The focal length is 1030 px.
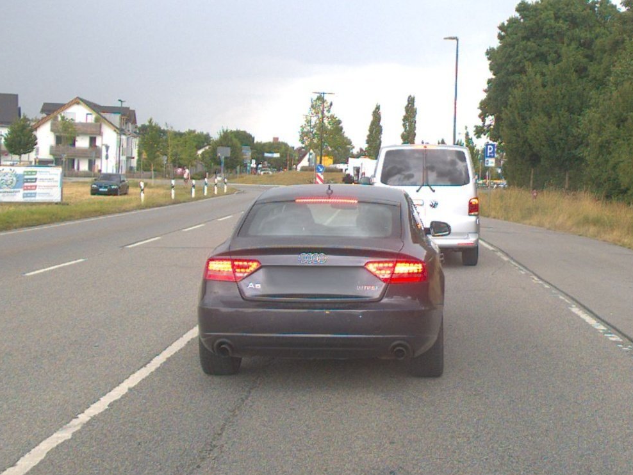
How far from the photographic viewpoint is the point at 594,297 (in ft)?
42.6

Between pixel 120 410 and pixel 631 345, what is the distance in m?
4.76

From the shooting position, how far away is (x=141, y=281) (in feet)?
49.4

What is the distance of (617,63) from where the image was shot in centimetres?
4456

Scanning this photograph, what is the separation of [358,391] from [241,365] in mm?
1098

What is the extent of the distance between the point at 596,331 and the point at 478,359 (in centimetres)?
200

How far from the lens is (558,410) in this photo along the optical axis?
6761 mm

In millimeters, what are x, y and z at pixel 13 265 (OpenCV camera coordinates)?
(-4921, 417, 17663)

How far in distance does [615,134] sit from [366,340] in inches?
1405

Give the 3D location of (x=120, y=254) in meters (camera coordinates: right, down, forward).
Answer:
(-3.63, 0.28, 19.96)

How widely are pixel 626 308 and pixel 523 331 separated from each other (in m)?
2.48

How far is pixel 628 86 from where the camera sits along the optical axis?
4111cm

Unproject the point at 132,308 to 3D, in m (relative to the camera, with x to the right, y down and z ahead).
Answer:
(-2.02, 0.75, 11.89)

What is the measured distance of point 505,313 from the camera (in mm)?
11362

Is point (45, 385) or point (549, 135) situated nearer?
point (45, 385)

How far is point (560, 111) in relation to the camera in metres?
49.7

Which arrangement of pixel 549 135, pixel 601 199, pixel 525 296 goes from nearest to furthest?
pixel 525 296, pixel 601 199, pixel 549 135

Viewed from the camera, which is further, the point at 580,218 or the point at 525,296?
the point at 580,218

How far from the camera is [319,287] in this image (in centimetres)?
706

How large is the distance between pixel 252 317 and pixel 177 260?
37.8 feet

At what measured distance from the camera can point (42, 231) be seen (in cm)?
2708

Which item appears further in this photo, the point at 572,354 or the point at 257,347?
the point at 572,354

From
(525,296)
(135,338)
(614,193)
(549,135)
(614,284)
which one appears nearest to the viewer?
(135,338)
